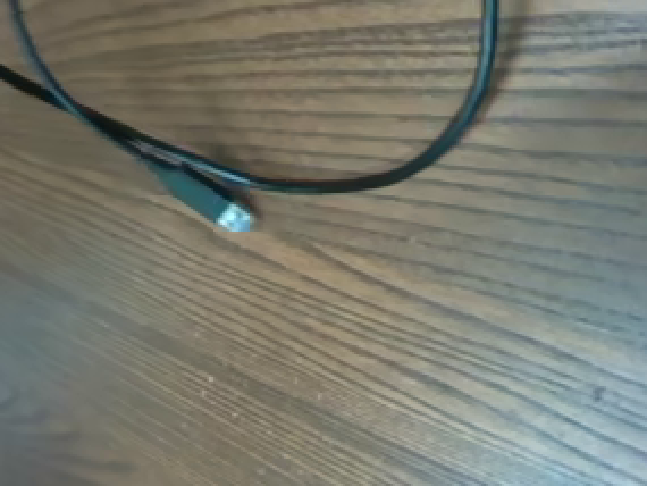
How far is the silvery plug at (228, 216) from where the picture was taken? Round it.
31 cm

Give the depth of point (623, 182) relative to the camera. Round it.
22 cm

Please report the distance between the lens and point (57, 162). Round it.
38 cm

